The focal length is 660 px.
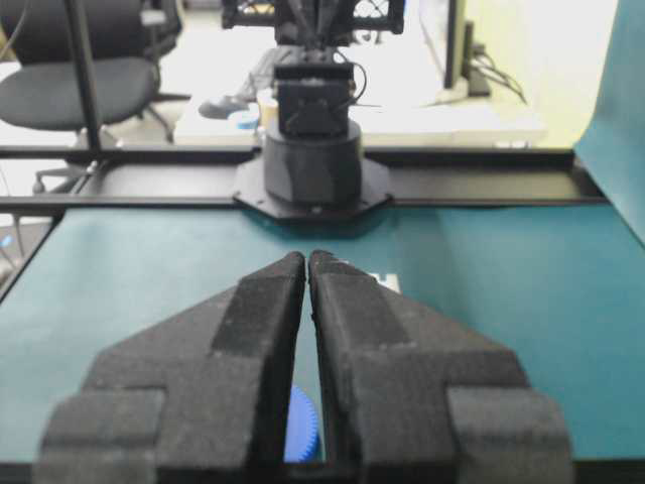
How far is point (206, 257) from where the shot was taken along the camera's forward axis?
2.349 ft

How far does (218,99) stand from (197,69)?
264.1 centimetres

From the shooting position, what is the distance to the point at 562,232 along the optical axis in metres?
0.776

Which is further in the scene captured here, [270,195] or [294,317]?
[270,195]

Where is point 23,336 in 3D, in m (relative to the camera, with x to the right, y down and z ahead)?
(-0.267, 0.077, 0.594)

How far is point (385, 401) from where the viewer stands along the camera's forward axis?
62 mm

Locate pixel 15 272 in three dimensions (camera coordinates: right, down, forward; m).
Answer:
(-0.315, 0.022, 0.682)

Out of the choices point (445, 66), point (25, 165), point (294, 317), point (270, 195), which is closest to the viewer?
point (294, 317)

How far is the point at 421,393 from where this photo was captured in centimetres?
6.3

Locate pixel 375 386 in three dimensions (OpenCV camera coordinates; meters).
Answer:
(0.006, 0.013, 0.064)

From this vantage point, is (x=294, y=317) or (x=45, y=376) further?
(x=45, y=376)

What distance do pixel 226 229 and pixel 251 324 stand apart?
2.300 feet

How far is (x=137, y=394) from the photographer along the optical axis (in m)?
0.063

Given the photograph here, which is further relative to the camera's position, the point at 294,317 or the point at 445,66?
the point at 445,66

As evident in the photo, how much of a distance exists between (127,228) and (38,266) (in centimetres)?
11.4

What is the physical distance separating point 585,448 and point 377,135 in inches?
27.74

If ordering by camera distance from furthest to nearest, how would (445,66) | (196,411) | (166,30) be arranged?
(166,30)
(445,66)
(196,411)

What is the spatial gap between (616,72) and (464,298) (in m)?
0.368

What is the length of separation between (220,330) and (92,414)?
2.1cm

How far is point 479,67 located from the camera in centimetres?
141.3

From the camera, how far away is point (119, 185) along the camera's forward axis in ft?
2.890

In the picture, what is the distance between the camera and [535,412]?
0.061 metres

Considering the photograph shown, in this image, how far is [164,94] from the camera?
3.174 meters
